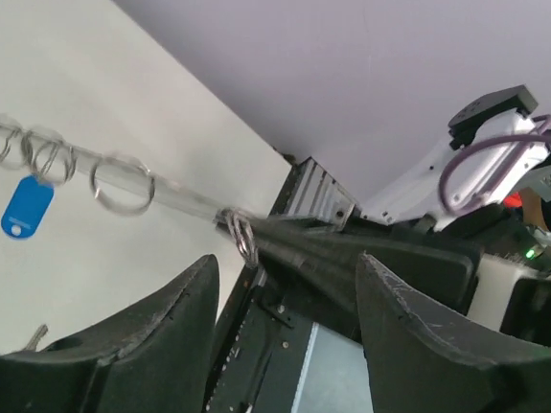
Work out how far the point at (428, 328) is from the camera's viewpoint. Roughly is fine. 0.08 metres, roughly.
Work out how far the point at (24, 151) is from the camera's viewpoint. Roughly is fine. 0.50 metres, roughly.
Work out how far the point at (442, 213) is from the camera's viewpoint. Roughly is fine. 0.38 metres, roughly.
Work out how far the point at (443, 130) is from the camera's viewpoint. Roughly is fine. 0.80 metres, roughly.
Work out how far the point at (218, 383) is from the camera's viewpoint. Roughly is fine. 0.52 metres, roughly.
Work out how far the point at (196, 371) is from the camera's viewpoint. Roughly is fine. 0.11 metres, roughly.
